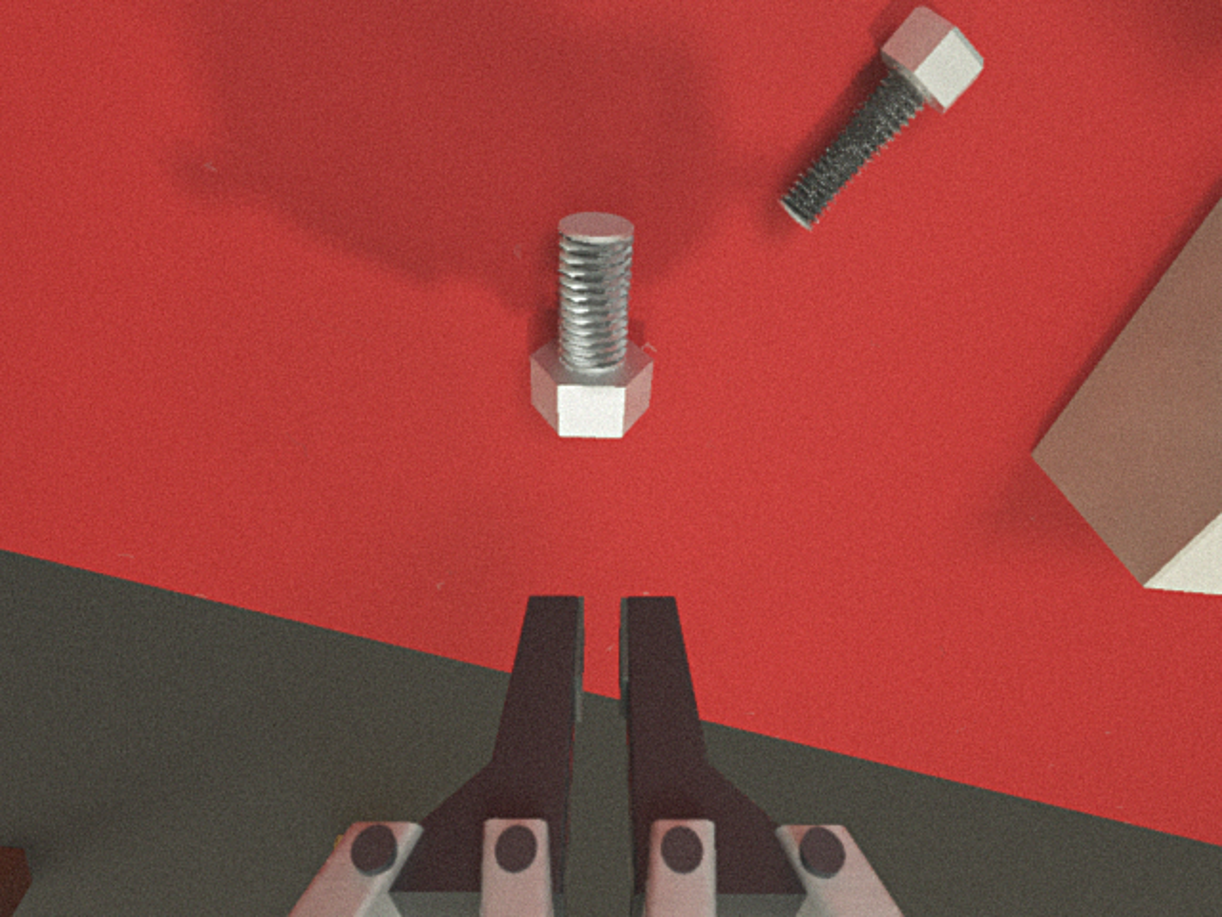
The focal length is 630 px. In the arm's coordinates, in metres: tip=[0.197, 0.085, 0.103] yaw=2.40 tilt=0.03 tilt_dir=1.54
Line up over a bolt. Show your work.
Bolt: pixel (592, 335)
Going straight down, the gripper lands at: (600, 421)
Error right in the picture ≈ -0.003 m
Error up in the picture ≈ 0.019 m
Picture right, in the arm's axes = (cos(yaw), sin(yaw)) = (cos(2.40), sin(2.40)) = (-0.737, 0.675)
Picture up, in the arm's axes = (-sin(yaw), cos(yaw)) = (-0.675, -0.737)
Move = error right × picture right + error up × picture up = -0.003 × (-0.737, 0.675) + 0.019 × (-0.675, -0.737) = (-0.011, -0.016) m
Target = tip + move = (0.197, 0.085) + (-0.011, -0.016) = (0.186, 0.069) m
Length of the move = √((-0.011)² + (-0.016)²) = 0.019 m
Already lined up (within 0.02 m)? 0.019 < 0.02, so yes
